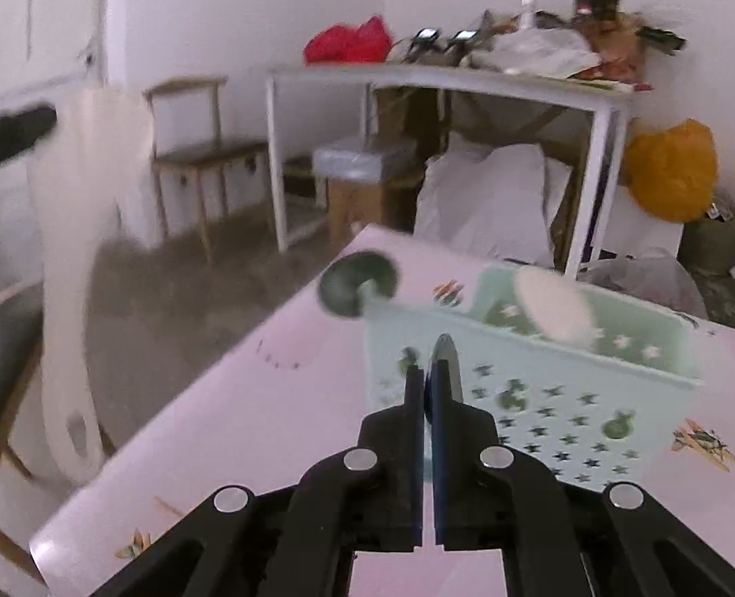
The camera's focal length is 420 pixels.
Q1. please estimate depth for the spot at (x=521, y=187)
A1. 141.3 cm

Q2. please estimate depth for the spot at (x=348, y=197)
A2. 146.5 cm

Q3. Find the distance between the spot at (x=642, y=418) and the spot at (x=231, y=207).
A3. 206.2 cm

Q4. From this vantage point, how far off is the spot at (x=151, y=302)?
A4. 134.8 cm

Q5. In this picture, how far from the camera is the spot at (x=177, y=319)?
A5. 126.2 cm

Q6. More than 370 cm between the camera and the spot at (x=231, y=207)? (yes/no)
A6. No

